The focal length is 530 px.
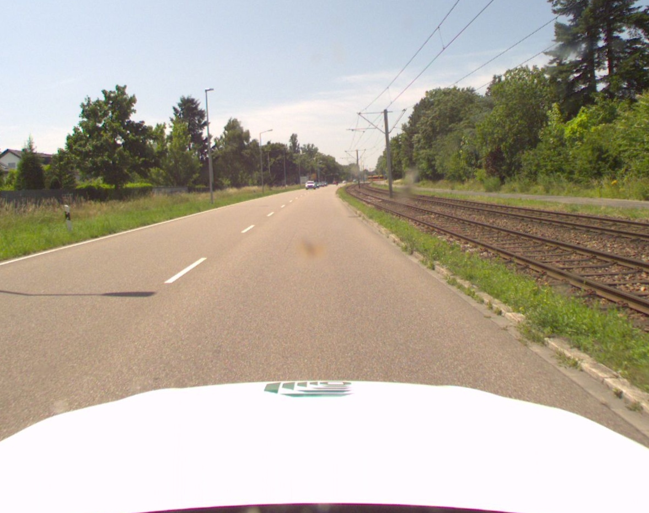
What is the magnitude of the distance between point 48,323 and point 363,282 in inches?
177

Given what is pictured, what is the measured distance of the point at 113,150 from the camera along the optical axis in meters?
40.7

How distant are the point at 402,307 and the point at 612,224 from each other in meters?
11.8

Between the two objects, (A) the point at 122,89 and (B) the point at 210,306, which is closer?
(B) the point at 210,306

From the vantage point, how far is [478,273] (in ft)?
26.6

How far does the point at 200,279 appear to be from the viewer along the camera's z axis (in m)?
8.80

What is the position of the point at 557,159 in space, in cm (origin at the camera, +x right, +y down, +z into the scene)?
(1578, -665, 3666)

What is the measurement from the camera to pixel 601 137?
107ft

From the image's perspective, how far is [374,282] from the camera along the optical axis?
853cm

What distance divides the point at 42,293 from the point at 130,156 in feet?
132

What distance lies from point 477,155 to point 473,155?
0.48 metres

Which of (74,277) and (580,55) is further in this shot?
(580,55)

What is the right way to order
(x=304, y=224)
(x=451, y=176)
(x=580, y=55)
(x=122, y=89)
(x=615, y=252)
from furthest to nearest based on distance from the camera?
(x=451, y=176)
(x=580, y=55)
(x=122, y=89)
(x=304, y=224)
(x=615, y=252)

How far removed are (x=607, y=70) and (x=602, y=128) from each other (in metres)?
10.2

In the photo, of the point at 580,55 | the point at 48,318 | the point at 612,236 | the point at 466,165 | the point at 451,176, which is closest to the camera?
the point at 48,318

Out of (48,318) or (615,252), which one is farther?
(615,252)

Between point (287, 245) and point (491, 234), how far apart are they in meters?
5.83

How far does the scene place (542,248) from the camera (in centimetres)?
1213

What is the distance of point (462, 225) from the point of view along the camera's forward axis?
18424 millimetres

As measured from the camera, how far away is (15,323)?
6.13 metres

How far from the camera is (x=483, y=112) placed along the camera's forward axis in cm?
5938

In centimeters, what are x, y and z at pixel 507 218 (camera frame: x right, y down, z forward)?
(663, -145, 1986)

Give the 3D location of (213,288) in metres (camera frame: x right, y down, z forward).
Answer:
(-1.67, 0.44, 8.04)
